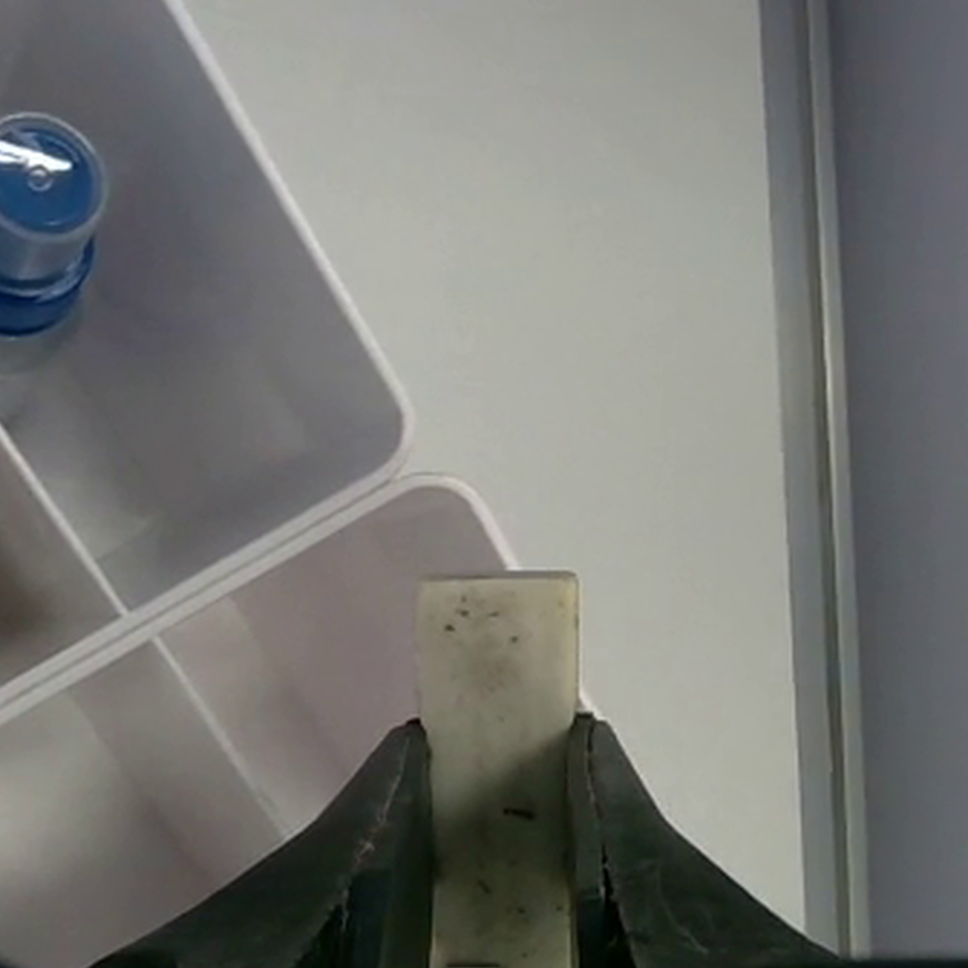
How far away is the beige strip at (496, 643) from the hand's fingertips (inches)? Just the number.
0.7
